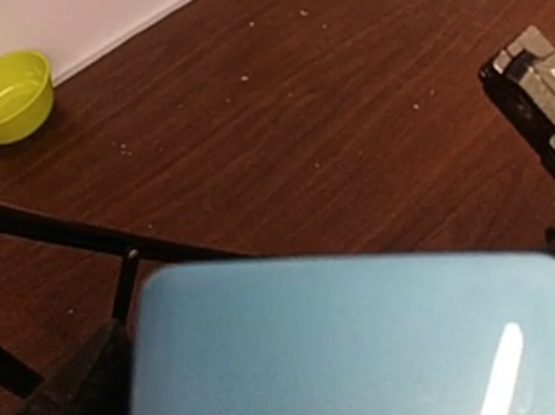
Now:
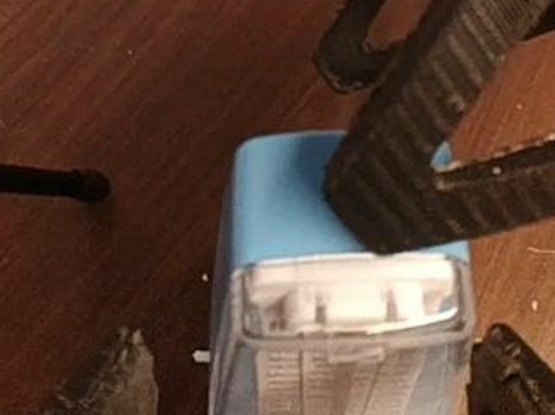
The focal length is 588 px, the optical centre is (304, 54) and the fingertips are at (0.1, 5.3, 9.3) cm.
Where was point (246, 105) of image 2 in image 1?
[401, 221]
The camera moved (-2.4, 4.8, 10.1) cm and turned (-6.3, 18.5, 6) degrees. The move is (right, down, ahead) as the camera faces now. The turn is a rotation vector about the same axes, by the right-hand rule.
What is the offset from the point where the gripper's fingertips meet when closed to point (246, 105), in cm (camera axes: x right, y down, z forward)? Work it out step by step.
Same point in image 1: (401, 221)
Lens distortion: too large to triangulate
Estimated depth ≈ 34.8 cm
Right of the camera = (x - centre x) * depth / focal length = (246 - 304) * 34.8 / 588 = -3.4 cm
Down from the camera = (y - centre y) * depth / focal length = (105 - 54) * 34.8 / 588 = 3.0 cm
Offset = (right, down, depth) - fingertips = (-3.4, 3.0, 34.8) - (0.1, 5.3, 9.3) = (-3.5, -2.3, 25.5) cm
Between the fingers? no
